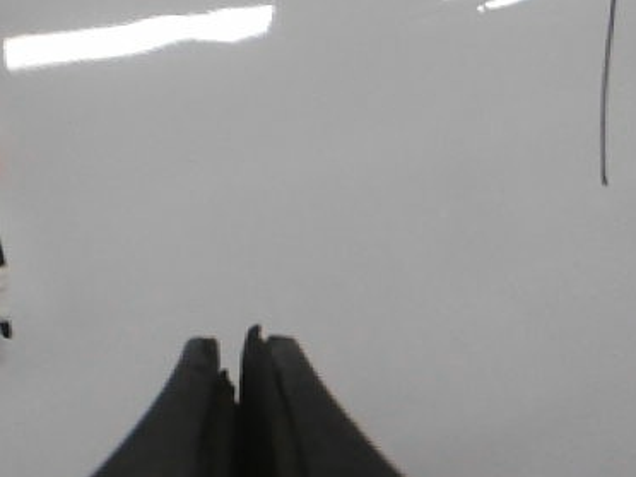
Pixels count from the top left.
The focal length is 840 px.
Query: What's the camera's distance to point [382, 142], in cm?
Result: Looks like 41.4 centimetres.
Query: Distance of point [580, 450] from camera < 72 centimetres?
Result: yes
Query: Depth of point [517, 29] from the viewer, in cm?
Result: 43.2 centimetres from the camera.
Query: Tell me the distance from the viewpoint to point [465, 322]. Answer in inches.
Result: About 17.7 inches.
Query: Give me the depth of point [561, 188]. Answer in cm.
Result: 45.8 centimetres or so.
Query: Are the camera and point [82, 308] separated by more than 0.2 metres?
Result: yes
